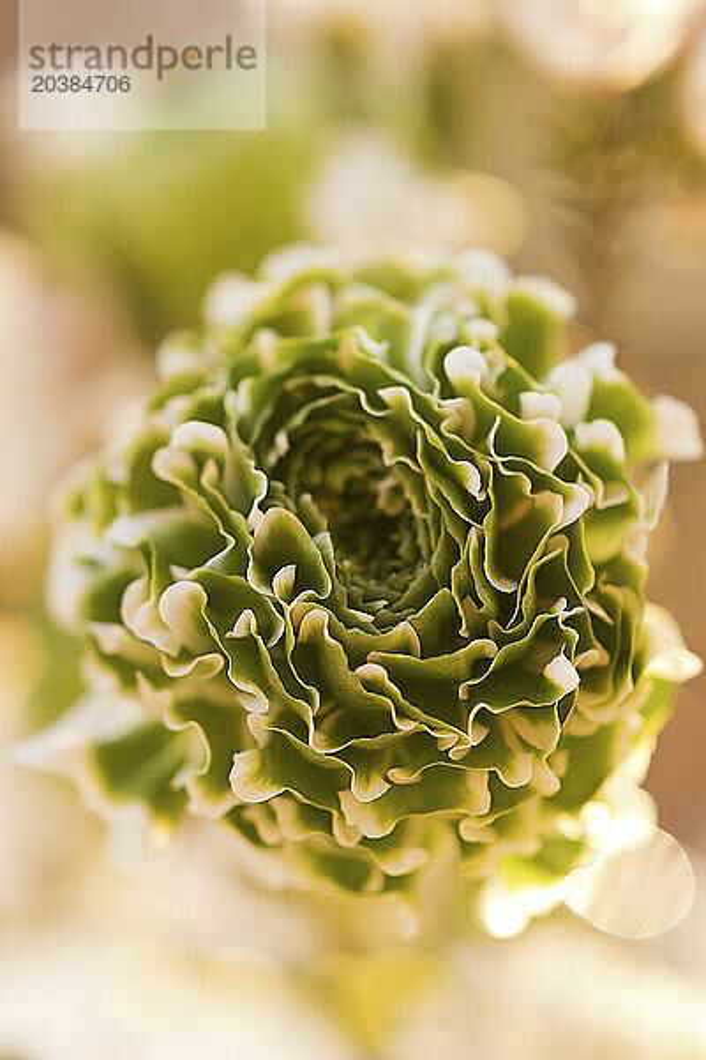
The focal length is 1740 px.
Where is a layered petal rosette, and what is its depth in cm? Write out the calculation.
Pixel: (376, 576)
Edge pixels: (297, 878), (466, 253)
Span in the image = √((466 − 297)² + (878 − 253)²) = 647 px
Real span ≈ 6.0 cm
Distance from the camera = focal length × real span / span in the image = 1740 × 6.0 / 647 = 16.1 cm
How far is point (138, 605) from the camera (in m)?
0.163
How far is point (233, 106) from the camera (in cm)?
20.8
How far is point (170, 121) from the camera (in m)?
0.212
